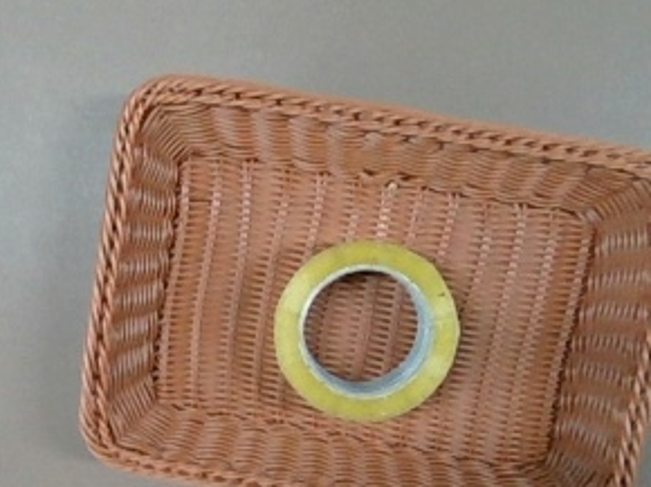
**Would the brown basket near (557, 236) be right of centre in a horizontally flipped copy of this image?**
No.

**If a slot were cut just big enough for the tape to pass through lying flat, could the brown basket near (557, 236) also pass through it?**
No.

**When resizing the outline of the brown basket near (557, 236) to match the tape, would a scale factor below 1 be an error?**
No.

